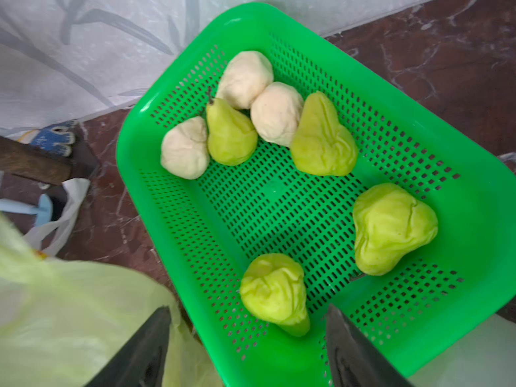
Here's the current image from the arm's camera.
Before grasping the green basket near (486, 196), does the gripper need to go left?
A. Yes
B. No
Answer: B
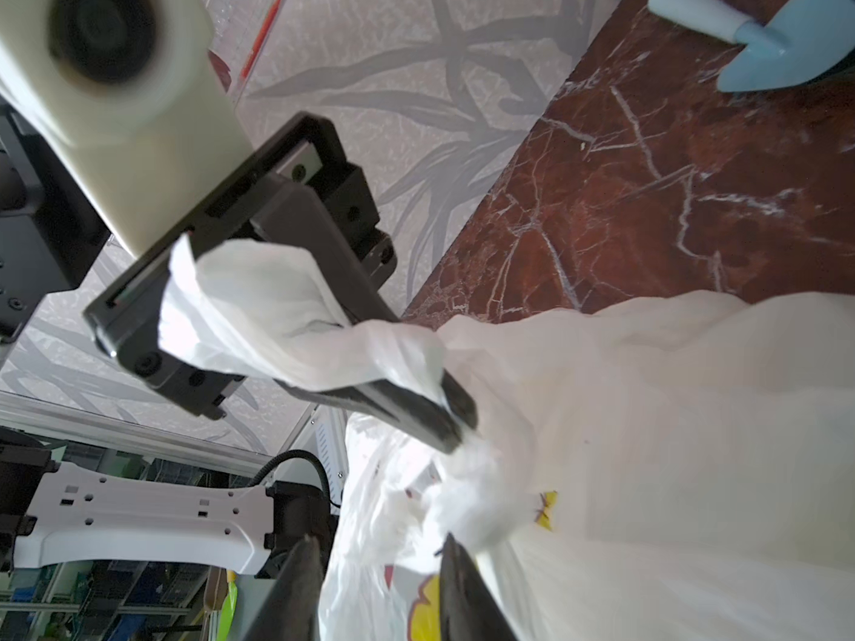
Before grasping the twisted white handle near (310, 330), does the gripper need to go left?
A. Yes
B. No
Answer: A
